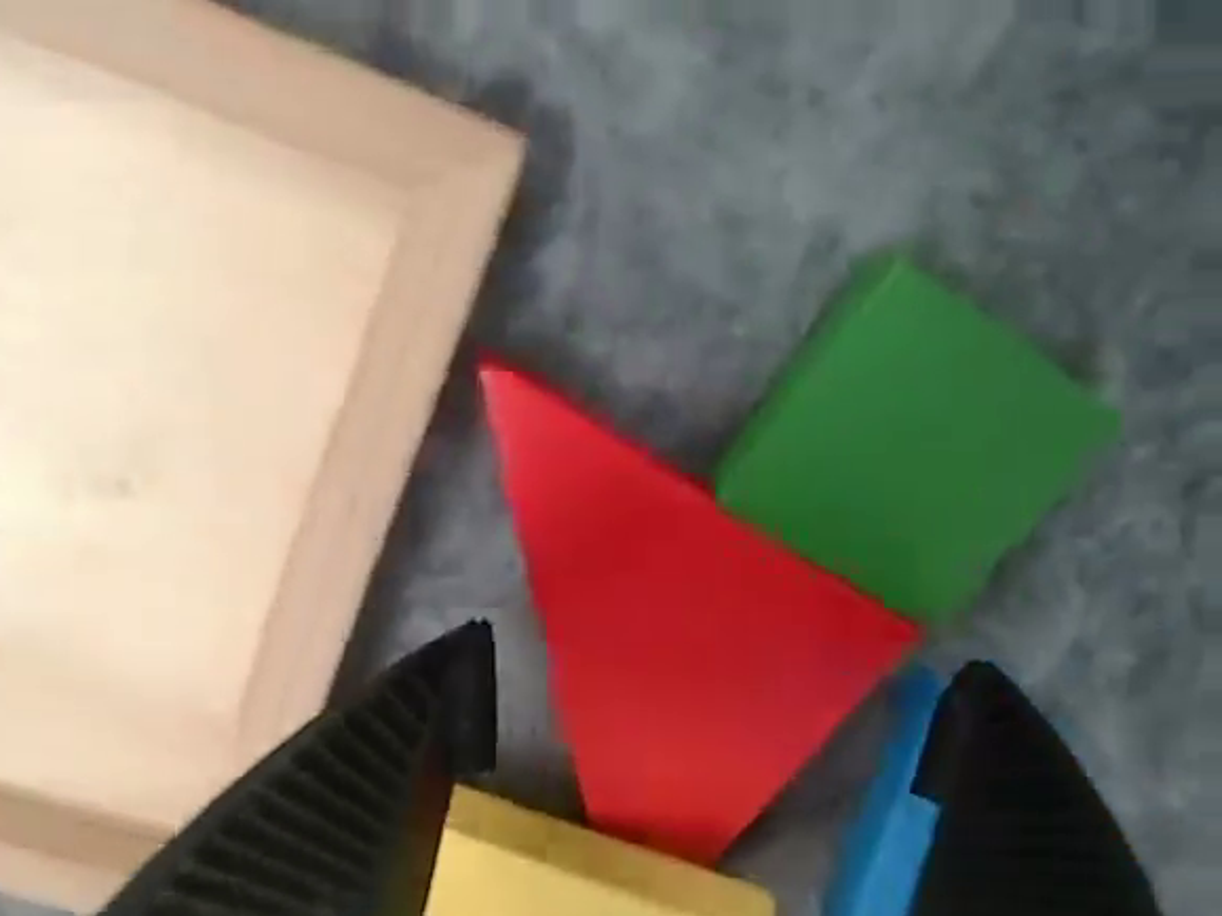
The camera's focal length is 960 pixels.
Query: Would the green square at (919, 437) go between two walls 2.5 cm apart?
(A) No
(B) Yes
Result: (A) No
